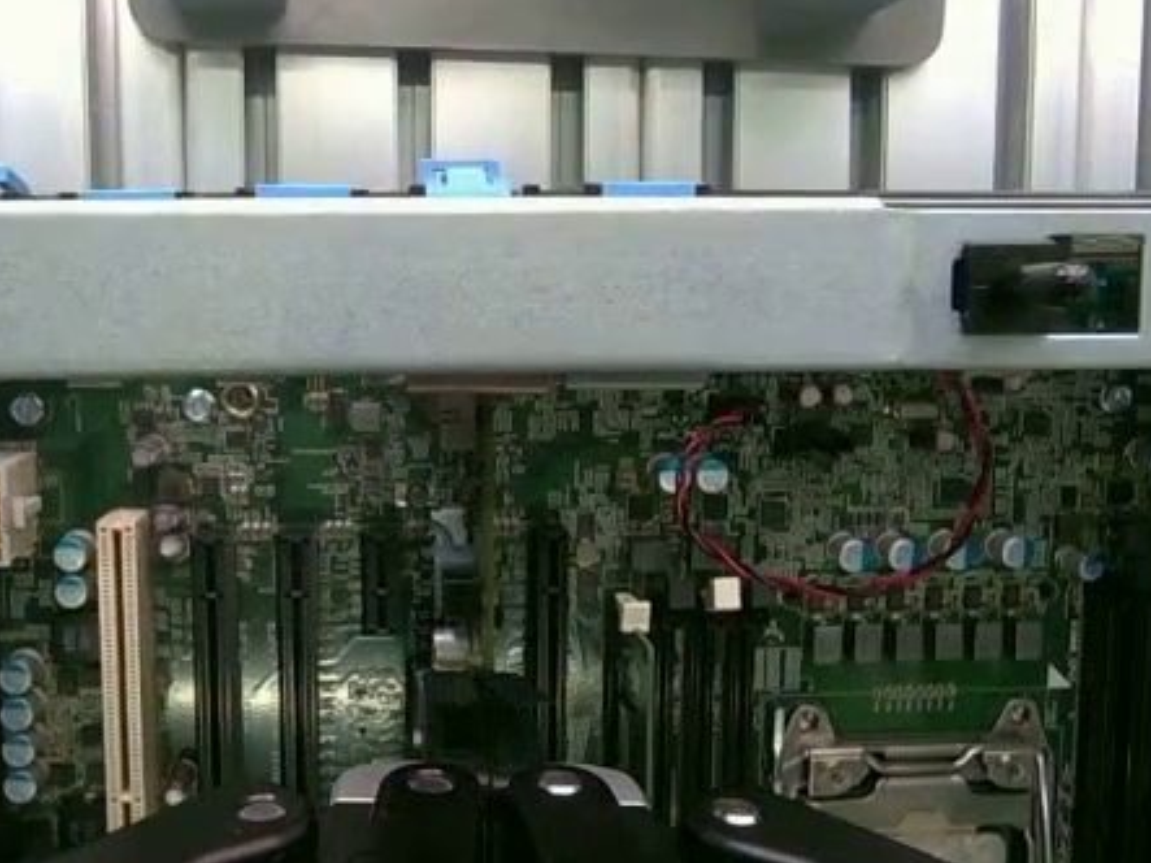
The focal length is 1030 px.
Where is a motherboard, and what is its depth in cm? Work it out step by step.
Pixel: (318, 552)
Edges: (1, 636), (1082, 636)
Size in the image = 1082 − 1 = 1081 px
True size ≈ 27.4 cm
Depth = focal length × true size ÷ size in the image = 1030 × 27.4 ÷ 1081 = 26.1 cm
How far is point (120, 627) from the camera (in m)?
0.242
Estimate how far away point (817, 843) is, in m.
0.096
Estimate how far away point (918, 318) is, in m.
0.101
